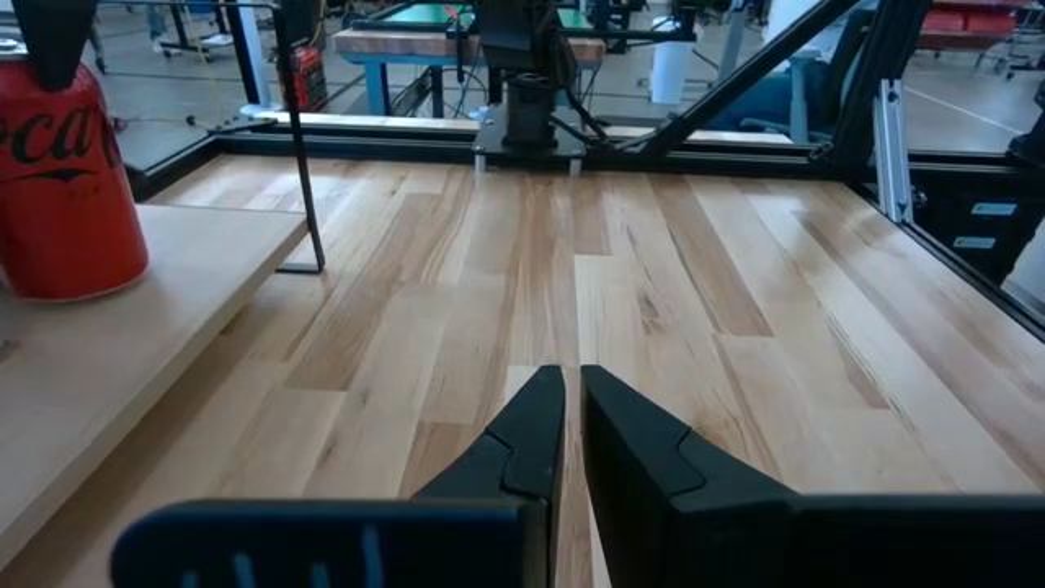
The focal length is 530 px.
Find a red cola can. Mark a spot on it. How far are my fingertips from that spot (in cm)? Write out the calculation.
Where the fingertips would meet: pixel (575, 391), depth ~ 11.0 cm
Red cola can: pixel (74, 253), depth ~ 26.8 cm
Ahead = object depth - fingertip depth = 26.8 - 11.0 = 15.8 cm
Right of the fingertips ~ -24.2 cm
Down from the fingertips ~ -4.2 cm
Straight-line distance = sqrt(ahead**2 + right**2 + down**2) = sqrt(15.8**2 + (-24.2)**2 + (-4.2)**2) = 29.2 cm
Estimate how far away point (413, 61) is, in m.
1.506
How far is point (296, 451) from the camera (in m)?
0.260
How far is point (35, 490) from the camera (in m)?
0.189
